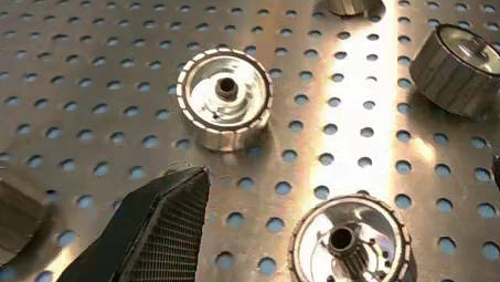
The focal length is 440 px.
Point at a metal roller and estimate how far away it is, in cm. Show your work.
Location: (457, 69)
Edge pixels: (422, 46), (495, 95)
Size in the image = √((495 - 422)² + (95 - 46)²) = 88 px
Actual size ≈ 3.7 cm
Depth = focal length · actual size / size in the image = 440 · 3.7 / 88 = 18.5 cm
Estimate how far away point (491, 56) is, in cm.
18.6
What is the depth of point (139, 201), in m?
0.08
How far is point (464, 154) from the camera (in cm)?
18.6
